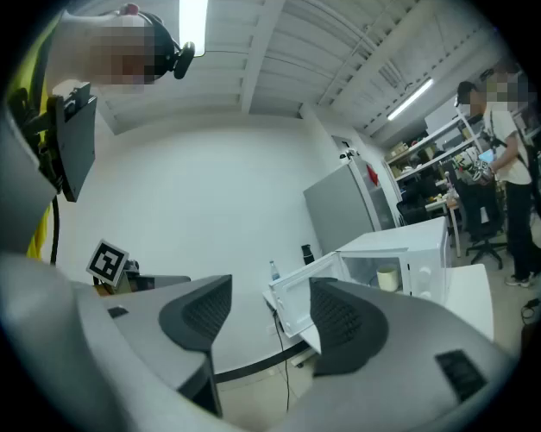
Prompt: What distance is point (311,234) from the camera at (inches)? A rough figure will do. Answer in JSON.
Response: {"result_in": 50}

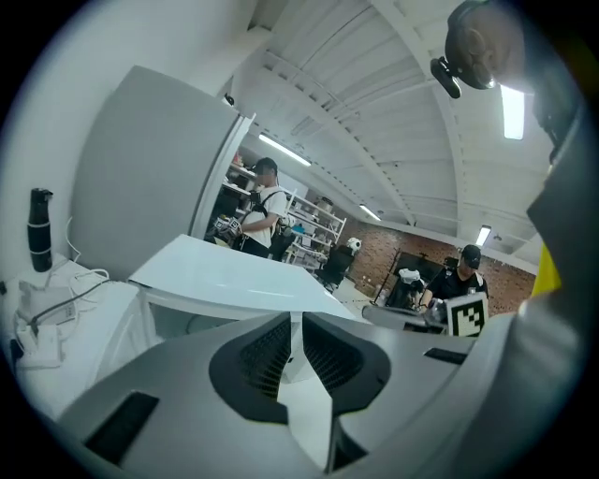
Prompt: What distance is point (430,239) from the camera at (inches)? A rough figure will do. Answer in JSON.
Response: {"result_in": 137}

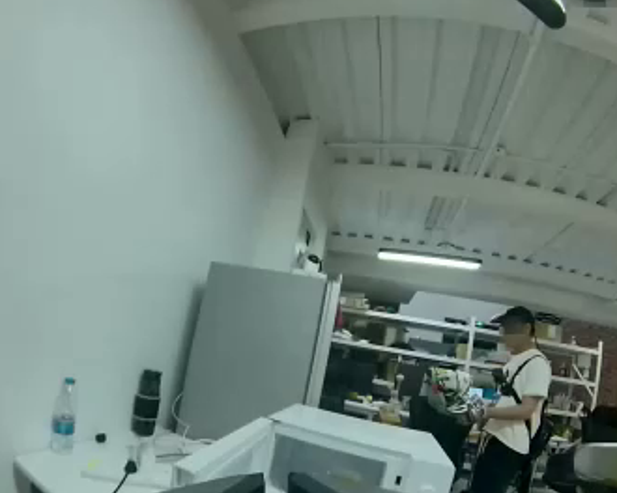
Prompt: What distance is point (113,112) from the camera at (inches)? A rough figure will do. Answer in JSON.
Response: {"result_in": 31}

